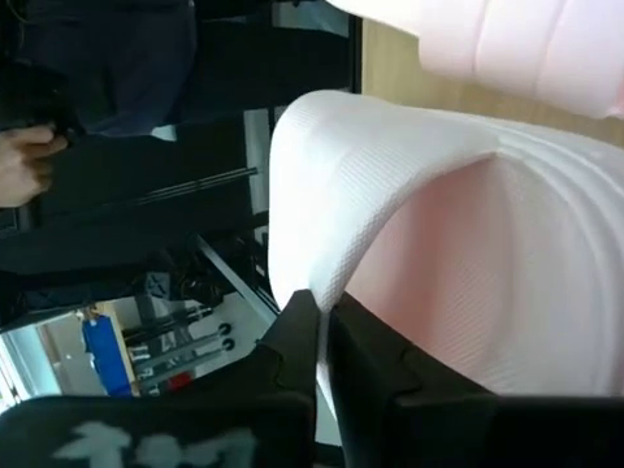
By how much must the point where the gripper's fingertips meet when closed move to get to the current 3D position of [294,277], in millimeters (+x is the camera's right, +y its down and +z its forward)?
(-7, -6, 13)

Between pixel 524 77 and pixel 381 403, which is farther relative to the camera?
pixel 524 77

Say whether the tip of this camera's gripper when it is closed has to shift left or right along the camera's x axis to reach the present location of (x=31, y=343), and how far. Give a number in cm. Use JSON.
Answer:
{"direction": "left", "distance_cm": 230.8}

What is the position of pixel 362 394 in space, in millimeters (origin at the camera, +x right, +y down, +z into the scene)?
(8, 27, 72)

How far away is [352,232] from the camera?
0.317 ft

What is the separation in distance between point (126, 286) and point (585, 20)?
0.597 m

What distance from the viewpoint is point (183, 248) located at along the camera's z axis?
0.644 m

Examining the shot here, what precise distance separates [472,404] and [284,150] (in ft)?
0.364

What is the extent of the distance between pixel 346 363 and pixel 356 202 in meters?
0.038

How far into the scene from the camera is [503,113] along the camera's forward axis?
0.216 m

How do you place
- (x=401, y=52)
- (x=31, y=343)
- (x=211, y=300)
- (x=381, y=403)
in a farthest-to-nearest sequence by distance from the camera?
(x=31, y=343) > (x=211, y=300) > (x=401, y=52) > (x=381, y=403)

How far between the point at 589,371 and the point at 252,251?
0.593m

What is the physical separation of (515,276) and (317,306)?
67mm

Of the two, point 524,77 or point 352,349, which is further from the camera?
point 524,77

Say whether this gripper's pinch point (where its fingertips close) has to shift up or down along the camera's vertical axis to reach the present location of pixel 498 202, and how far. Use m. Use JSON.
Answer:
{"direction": "up", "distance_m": 0.028}

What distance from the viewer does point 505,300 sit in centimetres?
13.2

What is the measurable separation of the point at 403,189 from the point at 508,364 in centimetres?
7.5

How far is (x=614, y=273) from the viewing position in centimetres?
10.9

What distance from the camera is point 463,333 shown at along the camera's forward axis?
139mm

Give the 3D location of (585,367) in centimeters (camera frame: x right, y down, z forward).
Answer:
(7.4, 3.6, 11.9)

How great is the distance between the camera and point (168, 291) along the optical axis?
0.609 metres

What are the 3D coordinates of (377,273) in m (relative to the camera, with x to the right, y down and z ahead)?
(0.022, 0.013, 0.145)

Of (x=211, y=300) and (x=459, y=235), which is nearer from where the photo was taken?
(x=459, y=235)

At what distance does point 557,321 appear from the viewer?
0.122m

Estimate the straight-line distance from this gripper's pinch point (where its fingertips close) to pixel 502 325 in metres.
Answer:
0.062

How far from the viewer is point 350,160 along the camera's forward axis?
0.110 metres

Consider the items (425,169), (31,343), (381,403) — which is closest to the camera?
(381,403)
